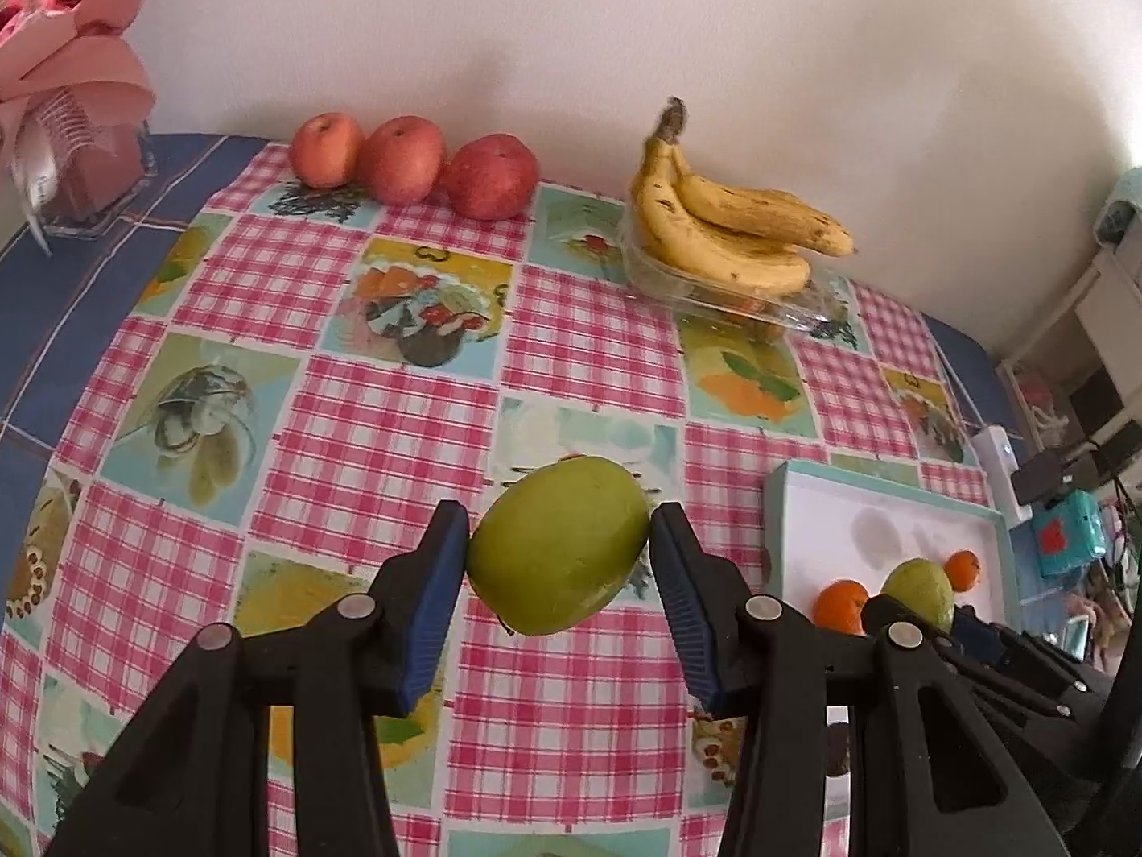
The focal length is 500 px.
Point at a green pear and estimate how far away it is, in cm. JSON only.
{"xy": [557, 544], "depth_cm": 10.6}
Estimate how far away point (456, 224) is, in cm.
39.9
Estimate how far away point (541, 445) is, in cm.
29.3
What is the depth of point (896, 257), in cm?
47.6
